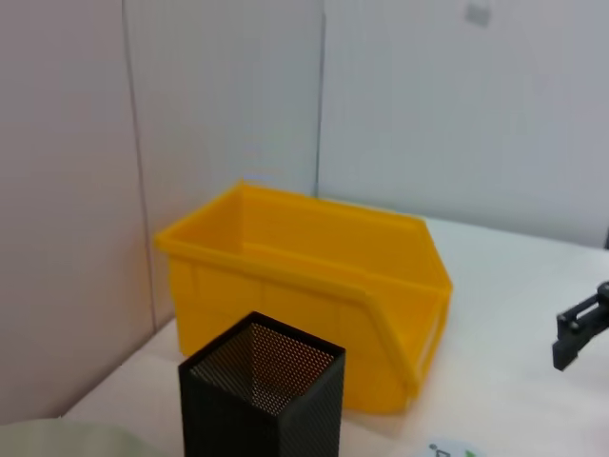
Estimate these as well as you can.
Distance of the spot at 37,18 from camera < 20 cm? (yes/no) no
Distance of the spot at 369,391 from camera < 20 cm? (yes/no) no
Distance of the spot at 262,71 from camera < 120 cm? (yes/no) yes
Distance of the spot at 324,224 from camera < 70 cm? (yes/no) yes
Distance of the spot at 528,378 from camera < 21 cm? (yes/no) no
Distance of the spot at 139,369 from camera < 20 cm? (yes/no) no
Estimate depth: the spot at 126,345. 51.1 cm
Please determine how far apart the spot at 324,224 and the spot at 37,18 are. 28.2 cm
